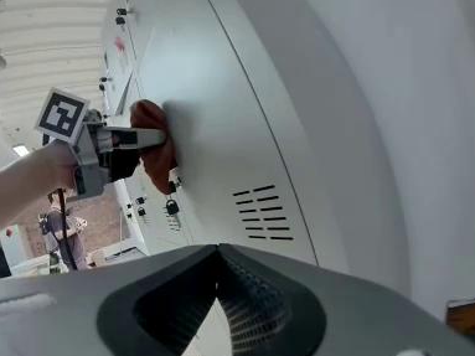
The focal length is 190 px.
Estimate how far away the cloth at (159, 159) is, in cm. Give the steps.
Real span ≈ 16.1 cm
Opposite edges: (142, 99), (169, 193)
Span in the image = sqrt((169 - 142)^2 + (193 - 99)^2) = 98 px
Depth = focal length * real span / span in the image = 190 * 16.1 / 98 = 31.2 cm
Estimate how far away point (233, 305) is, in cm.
8.4
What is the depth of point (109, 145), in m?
0.257
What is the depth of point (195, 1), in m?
0.196
